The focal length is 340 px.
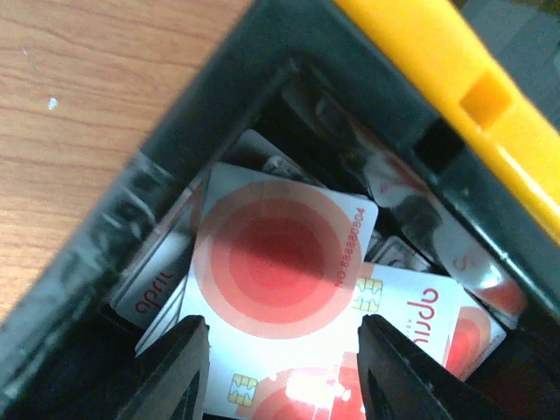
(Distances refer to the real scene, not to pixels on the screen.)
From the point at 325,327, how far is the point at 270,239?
3.6 cm

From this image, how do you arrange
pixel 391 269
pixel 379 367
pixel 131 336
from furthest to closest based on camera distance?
1. pixel 131 336
2. pixel 391 269
3. pixel 379 367

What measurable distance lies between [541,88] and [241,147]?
10.3 cm

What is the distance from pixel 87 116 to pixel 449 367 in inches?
6.78

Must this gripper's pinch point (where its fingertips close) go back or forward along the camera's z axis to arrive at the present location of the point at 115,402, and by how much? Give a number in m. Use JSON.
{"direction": "back", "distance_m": 0.041}

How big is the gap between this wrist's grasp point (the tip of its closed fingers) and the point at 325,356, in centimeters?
3.1

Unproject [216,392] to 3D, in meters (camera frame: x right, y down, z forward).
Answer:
(-0.022, 0.065, 0.121)

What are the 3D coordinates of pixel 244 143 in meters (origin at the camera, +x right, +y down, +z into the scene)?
(-0.011, -0.024, 0.120)

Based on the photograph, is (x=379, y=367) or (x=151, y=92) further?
(x=151, y=92)

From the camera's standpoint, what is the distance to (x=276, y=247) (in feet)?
0.370

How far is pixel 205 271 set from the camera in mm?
115

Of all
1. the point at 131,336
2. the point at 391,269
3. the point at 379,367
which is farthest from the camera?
the point at 131,336

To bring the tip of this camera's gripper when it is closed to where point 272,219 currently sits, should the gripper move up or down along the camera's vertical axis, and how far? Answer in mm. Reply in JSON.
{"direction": "up", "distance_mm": 32}

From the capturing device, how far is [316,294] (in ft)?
0.375

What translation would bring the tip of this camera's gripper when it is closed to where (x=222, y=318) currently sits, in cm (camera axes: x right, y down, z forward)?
(-2.0, 0.2, 2.2)

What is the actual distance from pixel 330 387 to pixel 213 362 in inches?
1.63

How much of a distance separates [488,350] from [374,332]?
103 millimetres

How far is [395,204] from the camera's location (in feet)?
0.293

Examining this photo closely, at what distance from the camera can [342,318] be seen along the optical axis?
11.5 centimetres

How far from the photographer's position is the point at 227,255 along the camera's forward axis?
11.4 cm

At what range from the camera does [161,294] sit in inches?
5.15

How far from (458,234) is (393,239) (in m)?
0.057

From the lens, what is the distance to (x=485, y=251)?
0.201 ft

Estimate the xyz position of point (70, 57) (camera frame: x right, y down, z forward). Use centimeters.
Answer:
(-7.0, -5.2, 11.4)

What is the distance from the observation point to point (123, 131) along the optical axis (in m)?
0.121

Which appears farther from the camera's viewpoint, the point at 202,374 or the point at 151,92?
the point at 151,92

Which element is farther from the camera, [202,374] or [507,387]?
[507,387]
